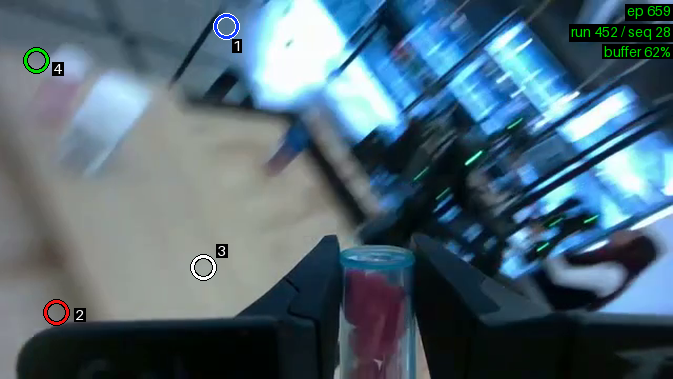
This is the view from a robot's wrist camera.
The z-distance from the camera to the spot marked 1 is 292.2 cm.
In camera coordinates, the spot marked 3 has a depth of 35.0 cm.
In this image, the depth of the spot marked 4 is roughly 35.8 cm.
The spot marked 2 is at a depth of 27.8 cm.
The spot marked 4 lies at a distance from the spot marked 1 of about 294.5 cm.
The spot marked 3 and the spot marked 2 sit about 12.0 cm from each other.
